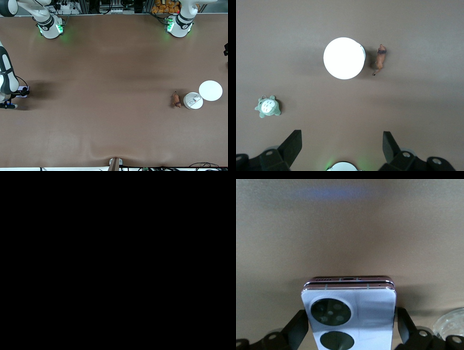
move to the phone located at <354, 307> in tool frame (centimeters) ... right by 0.4; up by 2.3; back by 3.8
